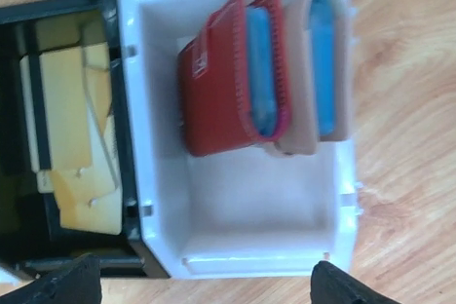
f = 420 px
I need the approach-axis distance from the fingertips to the card holder @ (x=298, y=142). I need it in millimeters. Format: JSON
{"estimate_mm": 83}
I need to line up with the card holder @ (x=298, y=142). How far sideways (millimeters)? Format: JSON Use signs: + is right.
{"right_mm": 45}
